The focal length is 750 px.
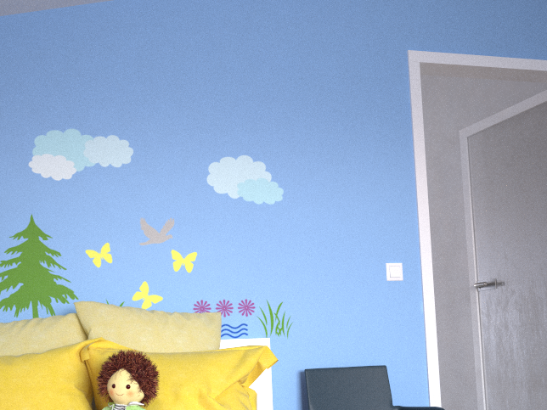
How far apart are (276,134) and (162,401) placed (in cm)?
147

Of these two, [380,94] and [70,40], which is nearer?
[70,40]

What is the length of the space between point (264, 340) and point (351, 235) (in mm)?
649

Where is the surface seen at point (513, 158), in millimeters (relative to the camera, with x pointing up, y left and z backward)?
(256, -1349, -4388)

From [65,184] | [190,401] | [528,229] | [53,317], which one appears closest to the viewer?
[190,401]

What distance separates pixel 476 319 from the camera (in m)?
4.59

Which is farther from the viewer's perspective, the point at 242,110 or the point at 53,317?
the point at 242,110

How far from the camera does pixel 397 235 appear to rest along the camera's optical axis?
3.46 meters

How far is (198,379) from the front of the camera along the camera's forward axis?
2.33 metres

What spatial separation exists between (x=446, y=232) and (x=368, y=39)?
2070 millimetres

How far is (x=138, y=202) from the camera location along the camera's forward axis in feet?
10.2

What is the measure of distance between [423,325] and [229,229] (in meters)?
0.99

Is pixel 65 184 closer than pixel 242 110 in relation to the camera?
Yes

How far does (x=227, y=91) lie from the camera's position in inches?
131

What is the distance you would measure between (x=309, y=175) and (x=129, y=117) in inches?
32.5

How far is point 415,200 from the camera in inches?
139

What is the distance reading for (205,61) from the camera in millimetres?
3328

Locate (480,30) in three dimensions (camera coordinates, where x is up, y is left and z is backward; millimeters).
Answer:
(833, -994, -3812)

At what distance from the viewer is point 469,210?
185 inches

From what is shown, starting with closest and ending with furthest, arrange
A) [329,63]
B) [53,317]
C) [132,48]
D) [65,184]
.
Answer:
[53,317] < [65,184] < [132,48] < [329,63]

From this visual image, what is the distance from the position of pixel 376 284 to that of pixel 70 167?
143cm

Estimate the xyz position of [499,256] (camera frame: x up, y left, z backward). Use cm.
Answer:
(-30, -131, -444)

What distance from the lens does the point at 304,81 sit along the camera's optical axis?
11.4 feet
